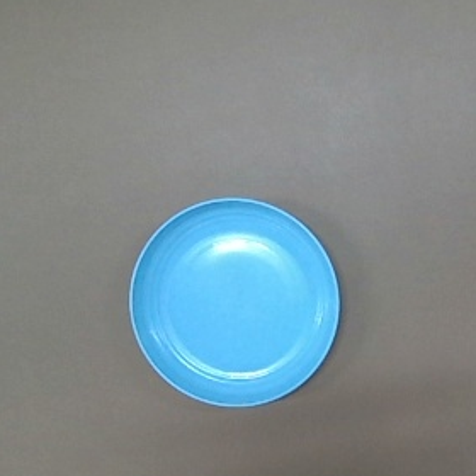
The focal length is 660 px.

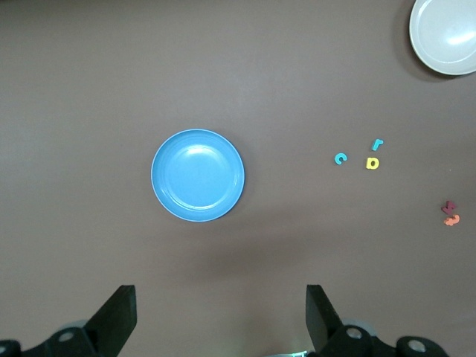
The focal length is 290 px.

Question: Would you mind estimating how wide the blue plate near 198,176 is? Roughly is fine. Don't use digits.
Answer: Two hundred millimetres

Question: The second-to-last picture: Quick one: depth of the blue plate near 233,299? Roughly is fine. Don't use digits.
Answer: Six hundred thirty-seven millimetres

